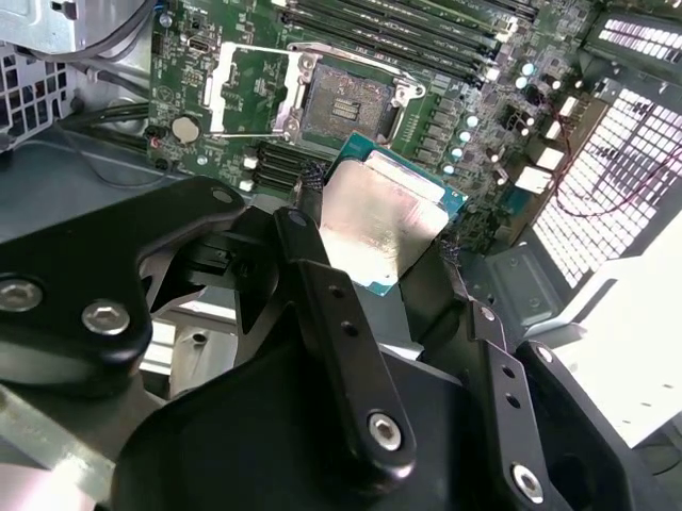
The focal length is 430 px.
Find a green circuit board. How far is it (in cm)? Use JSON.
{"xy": [453, 55], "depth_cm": 29.0}
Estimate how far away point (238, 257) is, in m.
0.108
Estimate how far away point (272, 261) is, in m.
0.106
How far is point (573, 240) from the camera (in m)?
0.279
